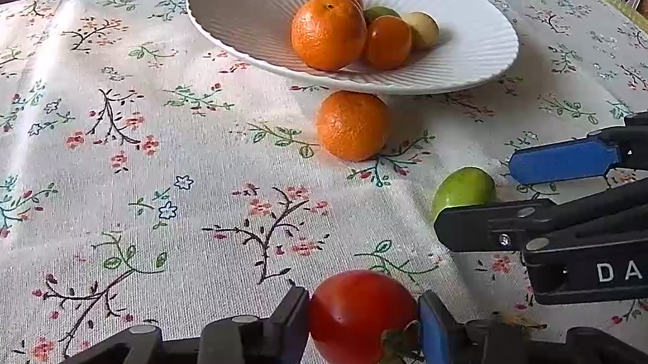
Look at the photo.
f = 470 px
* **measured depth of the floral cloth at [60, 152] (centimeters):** 20
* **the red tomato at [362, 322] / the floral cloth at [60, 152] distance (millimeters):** 180
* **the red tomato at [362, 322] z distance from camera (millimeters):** 131
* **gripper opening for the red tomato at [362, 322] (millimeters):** 32
